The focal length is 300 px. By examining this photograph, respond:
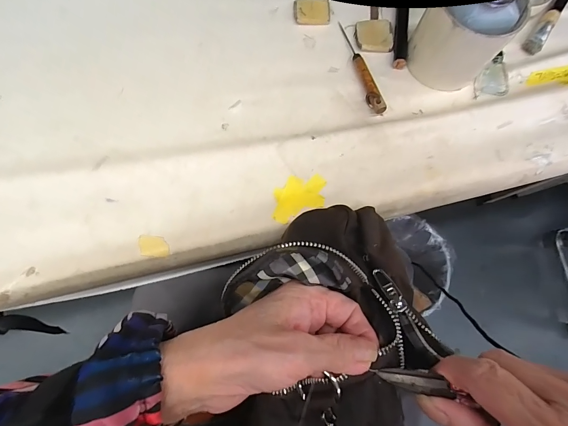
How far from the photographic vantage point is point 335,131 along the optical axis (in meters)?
0.293

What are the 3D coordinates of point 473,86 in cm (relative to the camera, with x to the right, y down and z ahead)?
(19.8, -13.2, 31.5)

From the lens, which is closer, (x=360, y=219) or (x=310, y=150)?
(x=360, y=219)

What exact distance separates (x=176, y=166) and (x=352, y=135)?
0.170 m

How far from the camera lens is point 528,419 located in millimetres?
124

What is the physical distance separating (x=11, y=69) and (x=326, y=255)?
0.371 m

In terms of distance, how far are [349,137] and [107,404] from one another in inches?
10.42

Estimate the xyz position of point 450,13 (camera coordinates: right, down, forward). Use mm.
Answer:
(140, -167, 253)

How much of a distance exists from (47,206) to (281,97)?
23.8 cm

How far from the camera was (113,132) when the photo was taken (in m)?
0.287

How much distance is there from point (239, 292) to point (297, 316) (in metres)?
0.046

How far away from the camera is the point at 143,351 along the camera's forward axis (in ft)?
0.474

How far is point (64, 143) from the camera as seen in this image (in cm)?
28.1

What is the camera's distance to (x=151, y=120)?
0.965 feet

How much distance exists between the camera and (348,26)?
0.330 m

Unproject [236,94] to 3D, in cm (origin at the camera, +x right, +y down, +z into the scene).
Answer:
(-4.8, -12.0, 30.7)

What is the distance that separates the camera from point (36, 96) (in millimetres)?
298

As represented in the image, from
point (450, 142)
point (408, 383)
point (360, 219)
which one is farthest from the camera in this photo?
point (450, 142)

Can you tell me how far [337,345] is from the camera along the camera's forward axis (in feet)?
0.542

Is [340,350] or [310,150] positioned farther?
[310,150]

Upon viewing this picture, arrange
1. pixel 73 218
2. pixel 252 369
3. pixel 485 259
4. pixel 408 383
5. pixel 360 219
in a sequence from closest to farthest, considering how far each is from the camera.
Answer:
pixel 252 369 < pixel 408 383 < pixel 360 219 < pixel 73 218 < pixel 485 259

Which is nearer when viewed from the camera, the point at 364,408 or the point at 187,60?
the point at 364,408

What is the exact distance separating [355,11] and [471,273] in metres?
0.874
